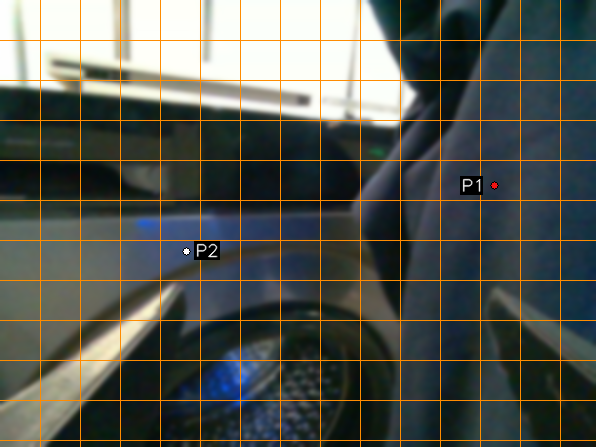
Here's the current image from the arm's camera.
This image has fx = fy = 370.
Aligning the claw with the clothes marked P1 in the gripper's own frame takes 8.0 cm to the right and 0.3 cm up.
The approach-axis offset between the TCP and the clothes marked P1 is 7.6 cm.
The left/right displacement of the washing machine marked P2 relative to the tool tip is 9.7 cm to the left.
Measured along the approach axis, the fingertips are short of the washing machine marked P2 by 17.1 cm.
